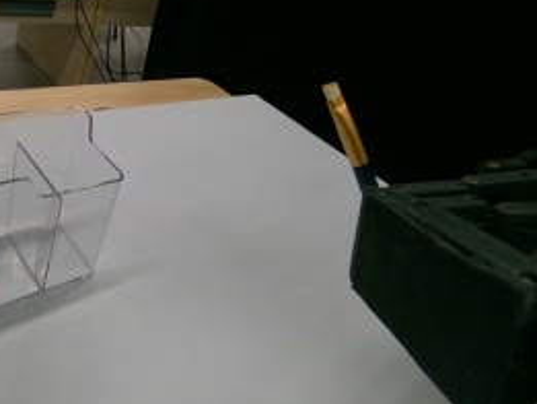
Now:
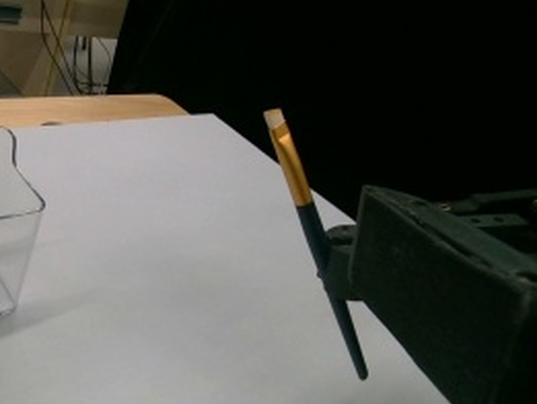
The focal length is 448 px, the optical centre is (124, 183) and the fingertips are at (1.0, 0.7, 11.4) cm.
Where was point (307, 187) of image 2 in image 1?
[363, 151]
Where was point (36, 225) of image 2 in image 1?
[114, 196]
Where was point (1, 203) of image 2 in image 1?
[79, 176]
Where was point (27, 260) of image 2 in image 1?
[105, 228]
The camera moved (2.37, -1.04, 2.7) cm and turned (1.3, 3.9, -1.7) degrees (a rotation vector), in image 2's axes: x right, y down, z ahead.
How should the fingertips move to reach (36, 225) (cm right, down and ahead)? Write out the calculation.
Match in image 1: (114, 196)
Lens distortion: small
With the camera's turn undone = (114, 196) rotated by (-1.3, -3.9, 1.7) degrees = (83, 205)
Disparity in x = 83 - 36 = 47 px
Pixels from centre = 83 - 124 = -41 px
Depth = (focal length · move right - pixels from centre · move ahead) / disparity = (448 · 2.37 - (-41) · 2.7) / 47 = (1061.76 - (-110.7)) / 47 = 1172.46 / 47 = 24.9 cm
Right of the camera = (x - centre x) · depth / focal length = (36 - 124) · 24.9 / 448 = -4.9 cm
Down from the camera = (y - centre y) · depth / focal length = (225 - 183) · 24.9 / 448 = 2.3 cm
Offset = (right, down, depth) - fingertips = (-4.9, 2.3, 24.9) - (1.0, 0.7, 11.4) = (-5.9, 1.6, 13.5) cm
Would closing now pinch that exact spot? no
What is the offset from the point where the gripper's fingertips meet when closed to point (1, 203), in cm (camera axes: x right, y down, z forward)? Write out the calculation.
Match in image 1: (79, 176)
Lens distortion: small
With the camera's turn undone = (79, 176) rotated by (-1.3, -3.9, 1.7) degrees = (48, 184)
Disparity in x = 48 - 1 = 47 px
Pixels from centre = 48 - 124 = -76 px
Depth = (focal length · move right - pixels from centre · move ahead) / disparity = (448 · 2.37 - (-76) · 2.7) / 47 = (1061.76 - (-205.2)) / 47 = 1266.96 / 47 = 27.0 cm
Right of the camera = (x - centre x) · depth / focal length = (1 - 124) · 27.0 / 448 = -7.4 cm
Down from the camera = (y - centre y) · depth / focal length = (203 - 183) · 27.0 / 448 = 1.2 cm
Offset = (right, down, depth) - fingertips = (-7.4, 1.2, 27.0) - (1.0, 0.7, 11.4) = (-8.4, 0.5, 15.6) cm
Would closing now pinch that exact spot? no
